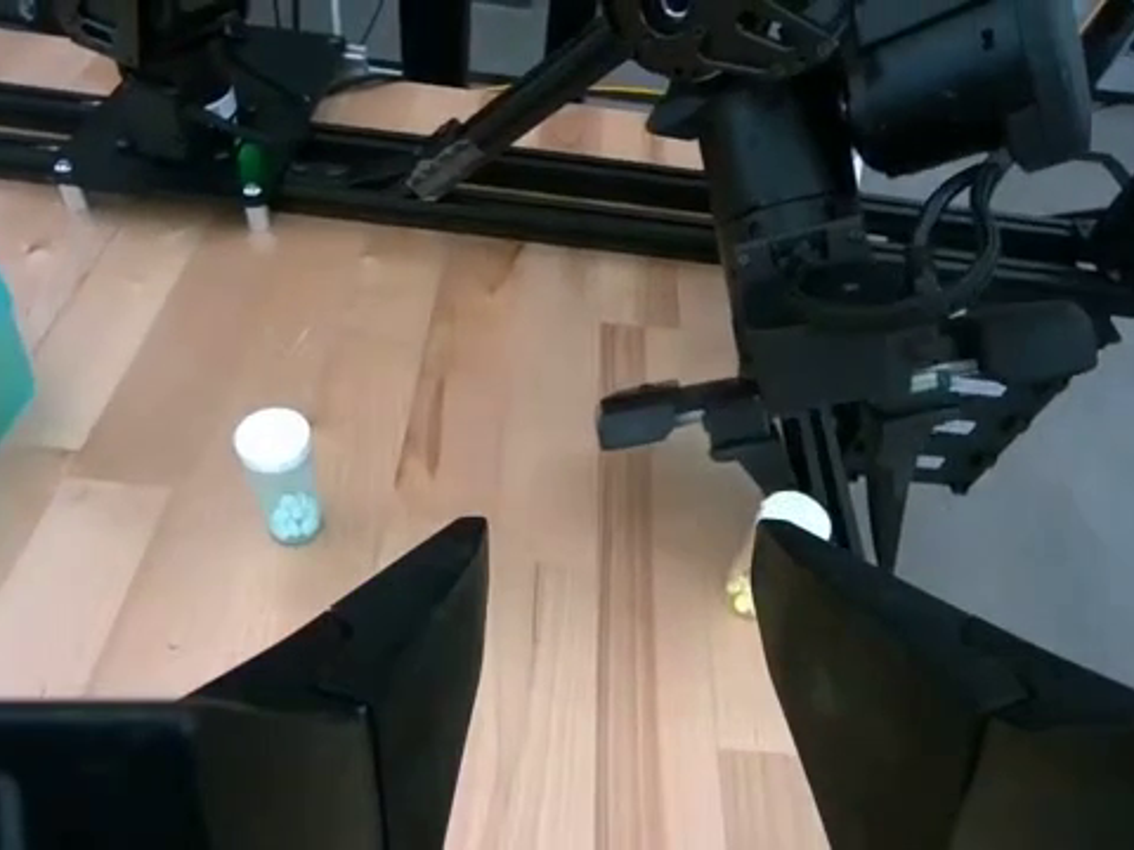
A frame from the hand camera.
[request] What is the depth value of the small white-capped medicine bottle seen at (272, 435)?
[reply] Roughly 28 cm from the viewpoint.
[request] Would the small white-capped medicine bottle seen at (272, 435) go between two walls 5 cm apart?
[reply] yes
